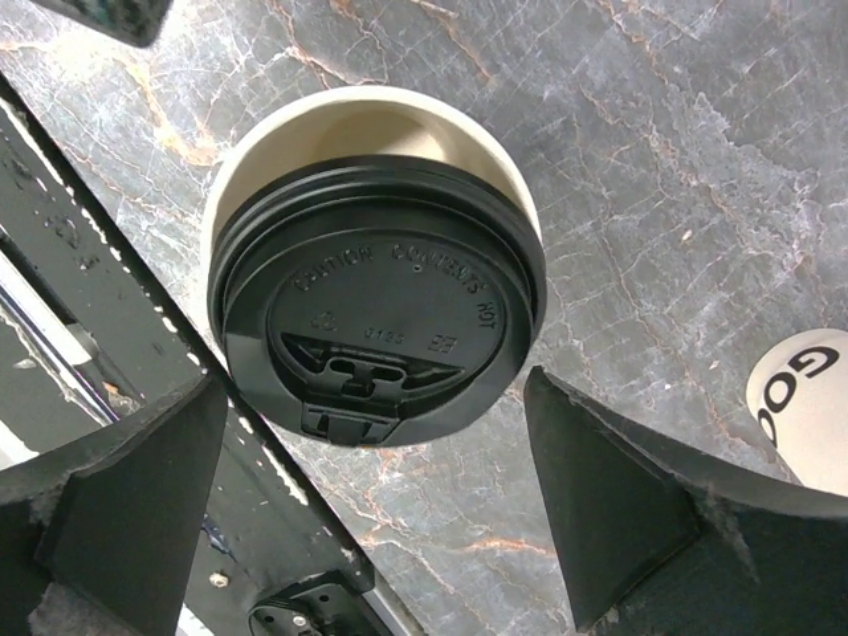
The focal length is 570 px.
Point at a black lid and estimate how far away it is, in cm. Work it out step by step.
Position in the image: (376, 298)
Endpoints: (208, 300), (543, 300)
Size in pixels = 543 - 208 = 335 px
Physical size ~ 8.1 cm
Depth = focal length * physical size / size in pixels = 570 * 8.1 / 335 = 13.8 cm
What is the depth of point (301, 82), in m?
0.233
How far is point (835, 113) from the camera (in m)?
0.236
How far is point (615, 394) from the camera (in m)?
0.295
